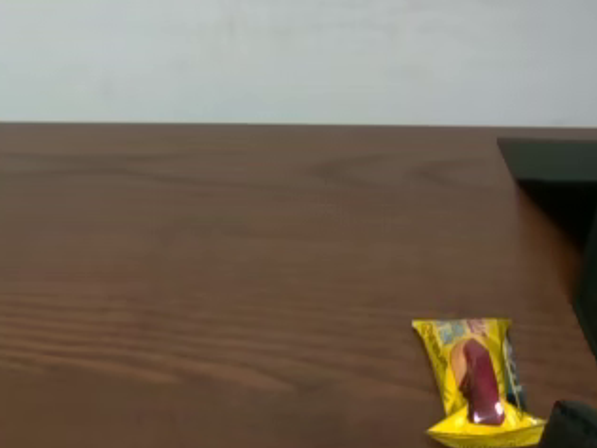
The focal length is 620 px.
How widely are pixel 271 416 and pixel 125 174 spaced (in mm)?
302

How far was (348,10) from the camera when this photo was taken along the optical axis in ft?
1.99

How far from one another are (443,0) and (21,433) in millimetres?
518

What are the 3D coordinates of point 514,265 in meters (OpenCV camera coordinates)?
(0.142, 0.027, 0.417)

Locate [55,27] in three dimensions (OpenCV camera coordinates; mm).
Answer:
(-259, -210, 632)

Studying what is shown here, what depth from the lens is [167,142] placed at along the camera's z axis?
1.937ft

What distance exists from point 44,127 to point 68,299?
308mm

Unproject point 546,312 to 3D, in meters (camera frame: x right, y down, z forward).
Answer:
(0.146, 0.052, 0.375)

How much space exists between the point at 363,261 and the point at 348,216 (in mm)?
61

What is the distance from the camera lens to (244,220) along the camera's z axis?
46.9cm

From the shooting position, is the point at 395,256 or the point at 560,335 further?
the point at 395,256

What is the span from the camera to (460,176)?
0.53 m

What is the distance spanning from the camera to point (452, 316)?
14.72 inches

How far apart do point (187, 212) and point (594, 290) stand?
28.4 centimetres

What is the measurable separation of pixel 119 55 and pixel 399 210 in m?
0.36

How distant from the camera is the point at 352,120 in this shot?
0.66 metres

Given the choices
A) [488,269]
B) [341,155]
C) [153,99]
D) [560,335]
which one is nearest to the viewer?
[560,335]

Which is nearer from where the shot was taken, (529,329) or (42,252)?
(529,329)

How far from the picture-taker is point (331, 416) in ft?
1.01

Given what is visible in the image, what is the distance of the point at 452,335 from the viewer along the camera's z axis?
32.4 centimetres

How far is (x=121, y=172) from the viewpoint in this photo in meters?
0.54

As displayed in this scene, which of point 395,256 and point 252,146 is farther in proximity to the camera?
point 252,146

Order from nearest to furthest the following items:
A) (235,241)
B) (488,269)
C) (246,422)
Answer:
1. (246,422)
2. (488,269)
3. (235,241)
